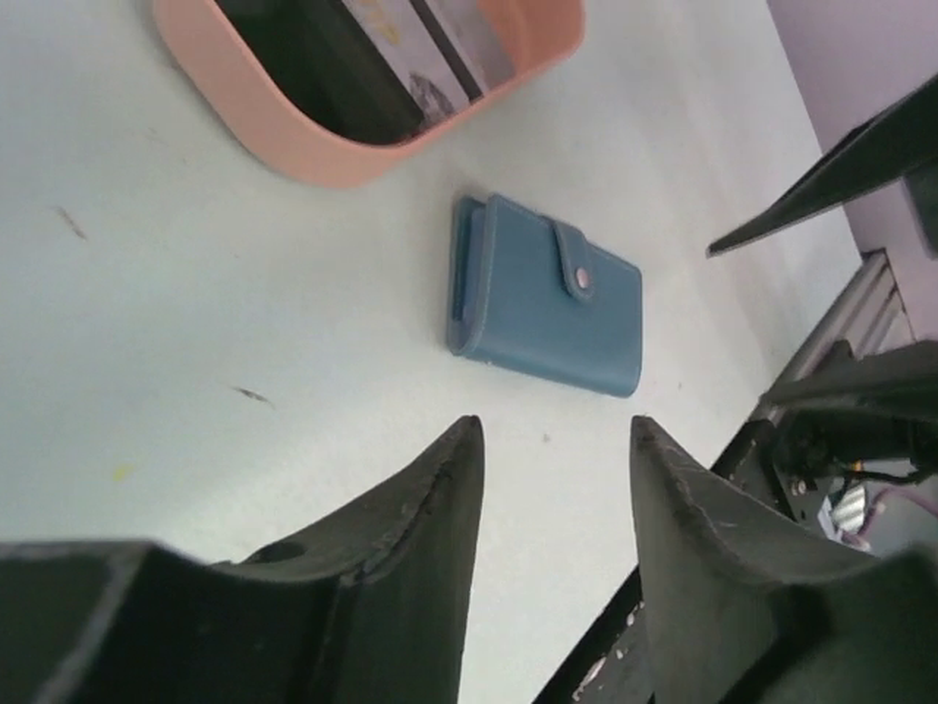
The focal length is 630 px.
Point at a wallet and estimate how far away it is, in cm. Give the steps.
Position in the image: (547, 308)
Opposite edges: (527, 373), (565, 223)
Span in the image = √((565 − 527)² + (373 − 223)²) = 155 px
Physical span ≈ 7.5 cm
Distance from the camera = focal length × physical span / span in the image = 630 × 7.5 / 155 = 30.5 cm
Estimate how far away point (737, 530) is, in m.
0.081
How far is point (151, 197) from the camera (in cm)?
19.9
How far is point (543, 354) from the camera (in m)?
0.282
